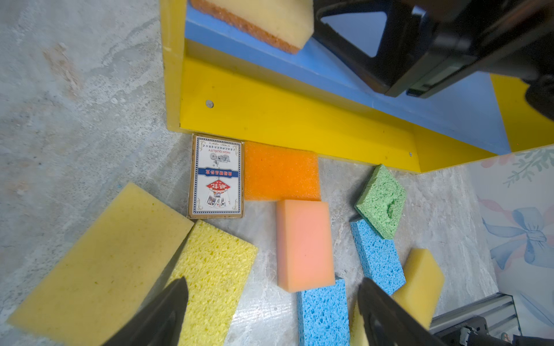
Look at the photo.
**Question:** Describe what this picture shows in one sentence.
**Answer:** A gripper's dark fingers are at the edge of a view of colourful sponges and a small printed box lying on a grey surface, beside a yellow and blue shelf-like structure.

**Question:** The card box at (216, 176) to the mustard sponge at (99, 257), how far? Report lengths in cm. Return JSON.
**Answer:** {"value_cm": 11.7}

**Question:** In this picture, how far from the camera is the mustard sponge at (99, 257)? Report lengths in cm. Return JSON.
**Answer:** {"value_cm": 16.0}

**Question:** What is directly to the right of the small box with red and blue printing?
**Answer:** An orange sponge

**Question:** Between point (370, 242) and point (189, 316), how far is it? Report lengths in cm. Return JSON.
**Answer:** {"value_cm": 27.2}

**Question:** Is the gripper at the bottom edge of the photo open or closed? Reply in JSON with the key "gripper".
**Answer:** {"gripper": "open"}

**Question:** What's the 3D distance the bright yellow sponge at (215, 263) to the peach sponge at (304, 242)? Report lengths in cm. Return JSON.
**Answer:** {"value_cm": 10.7}

